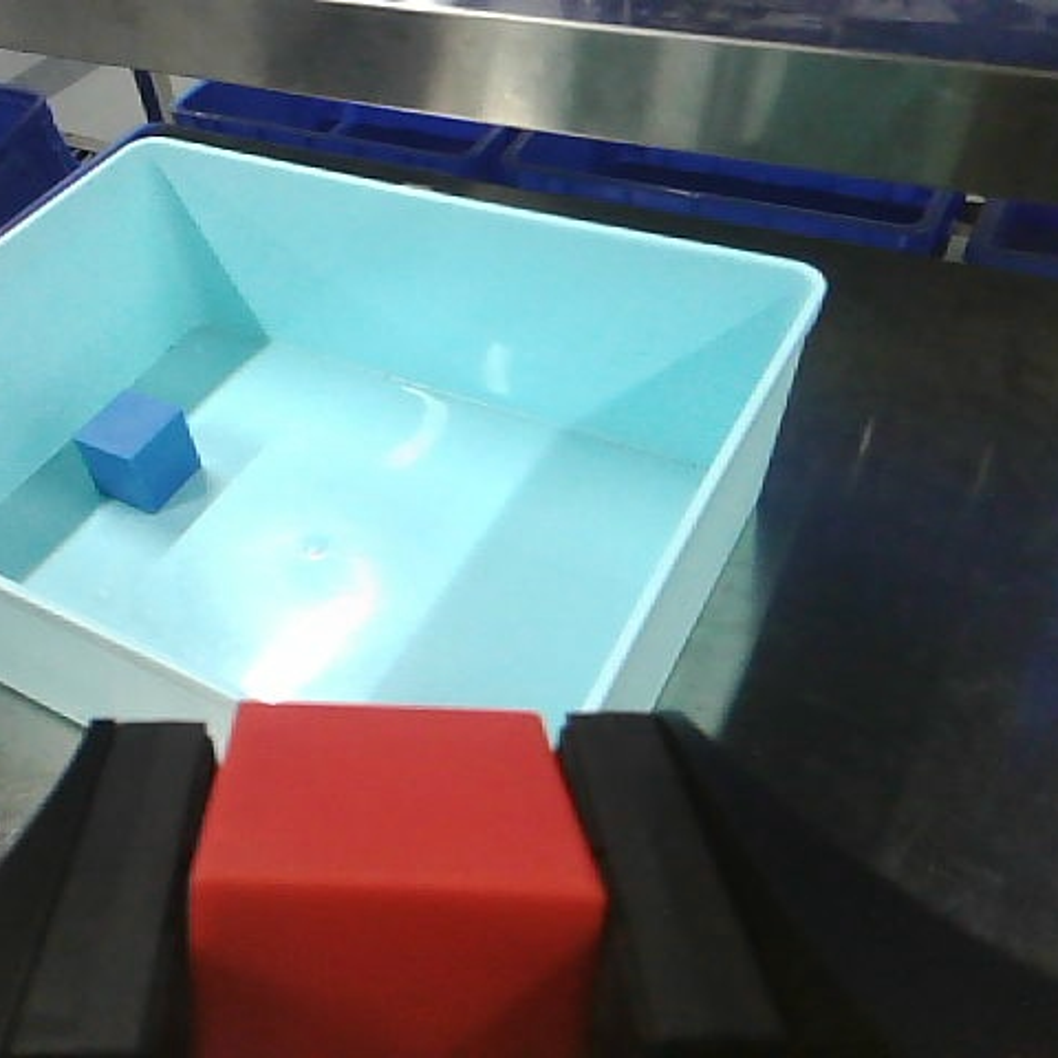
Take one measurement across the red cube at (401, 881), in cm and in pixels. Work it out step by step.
Physical span ≈ 3.3 cm
Opposite edges: (192, 881), (600, 881)
Apparent span = 600 - 192 = 408 px
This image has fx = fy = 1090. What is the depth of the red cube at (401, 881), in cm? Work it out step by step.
Depth = focal length · physical span / apparent span = 1090 · 3.3 / 408 = 8.8 cm
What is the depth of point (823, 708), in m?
0.365
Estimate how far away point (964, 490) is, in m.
0.423
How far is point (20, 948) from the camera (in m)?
0.079
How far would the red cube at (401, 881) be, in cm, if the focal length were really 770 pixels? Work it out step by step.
Depth = focal length · physical span / apparent span = 770 · 3.3 / 408 = 6.2 cm
